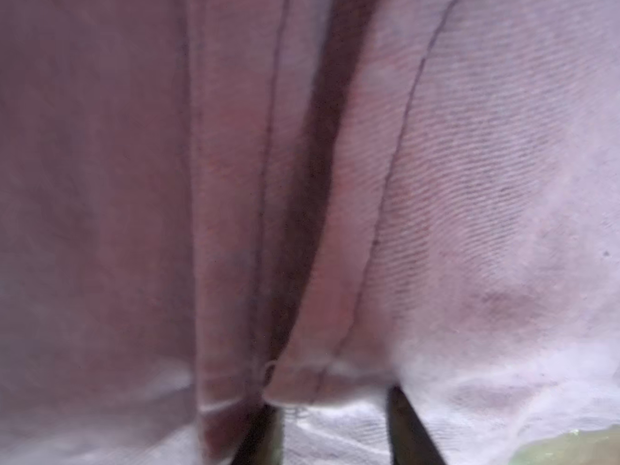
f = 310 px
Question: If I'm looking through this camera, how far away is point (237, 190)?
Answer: 73 mm

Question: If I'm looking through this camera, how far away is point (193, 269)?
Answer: 78 mm

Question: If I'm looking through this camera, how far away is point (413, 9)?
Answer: 59 mm

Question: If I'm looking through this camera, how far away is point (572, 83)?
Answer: 66 mm

